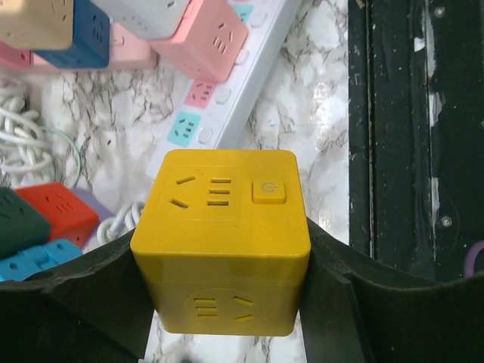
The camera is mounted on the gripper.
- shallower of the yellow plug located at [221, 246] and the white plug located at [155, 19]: the yellow plug
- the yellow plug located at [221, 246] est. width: 2in
